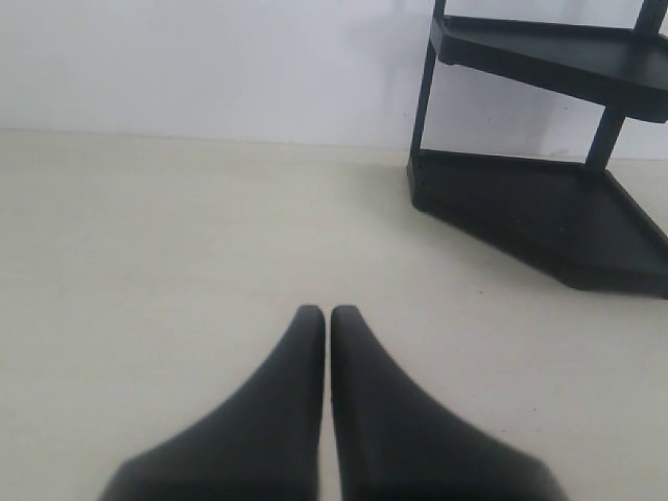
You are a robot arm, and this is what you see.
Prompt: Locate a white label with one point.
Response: not visible

